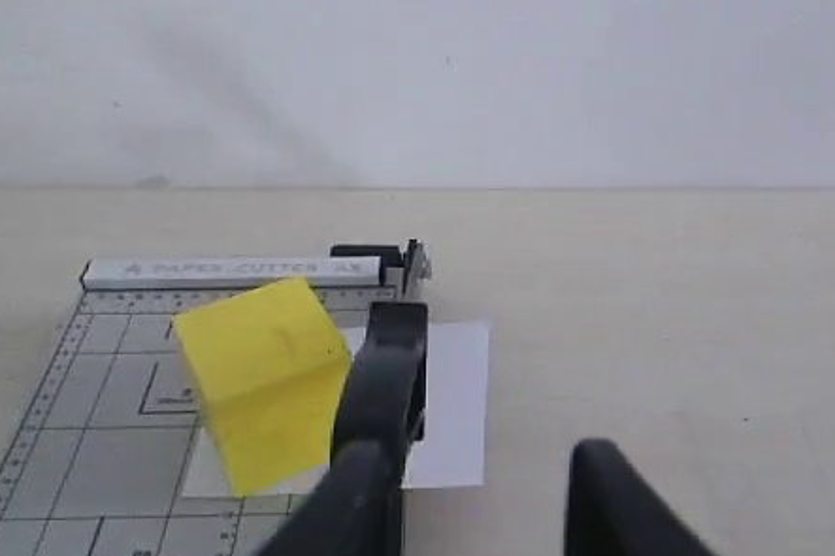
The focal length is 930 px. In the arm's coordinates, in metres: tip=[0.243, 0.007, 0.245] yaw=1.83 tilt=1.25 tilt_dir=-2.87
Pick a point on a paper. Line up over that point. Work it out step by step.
Paper: pixel (268, 359)
Going straight down, the gripper lands: below the image
Gap right in the image ≈ -0.091 m
Gap up in the image ≈ 0.201 m
Image right, in the arm's axes = (cos(yaw), sin(yaw)) = (cos(1.83), sin(1.83)) = (-0.256, 0.967)
Image up, in the arm's axes = (-sin(yaw), cos(yaw)) = (-0.967, -0.256)
Move = gap right * image right + gap up * image up = -0.091 * (-0.256, 0.967) + 0.201 * (-0.967, -0.256) = (-0.171, -0.139) m
Goal = tip + move = (0.243, 0.007) + (-0.171, -0.139) = (0.072, -0.132) m
Distance to move = sqrt((-0.171)^2 + (-0.139)^2) = 0.220 m
Lined up before moving (within 0.02 m)? 0.220 >= 0.02, so no
